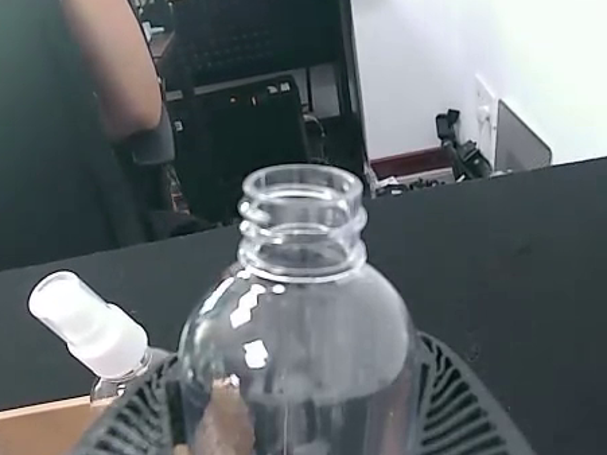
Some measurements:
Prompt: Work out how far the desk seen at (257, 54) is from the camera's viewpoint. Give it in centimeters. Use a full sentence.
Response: The desk seen at (257, 54) appears at a camera distance of 156.0 centimeters.

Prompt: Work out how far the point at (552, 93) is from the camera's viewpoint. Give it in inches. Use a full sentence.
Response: Seen from the camera, the point at (552, 93) lies at a depth of 39.7 inches.

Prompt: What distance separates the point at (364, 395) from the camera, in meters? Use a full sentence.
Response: The point at (364, 395) is at a depth of 0.104 meters.

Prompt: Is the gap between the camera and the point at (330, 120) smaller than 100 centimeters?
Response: No

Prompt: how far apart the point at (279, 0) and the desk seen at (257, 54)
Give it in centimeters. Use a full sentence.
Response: The desk seen at (257, 54) lies at a distance from the point at (279, 0) of about 13.8 centimeters.

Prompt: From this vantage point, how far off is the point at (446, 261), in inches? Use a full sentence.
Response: Relative to the camera, the point at (446, 261) sits at a depth of 15.0 inches.

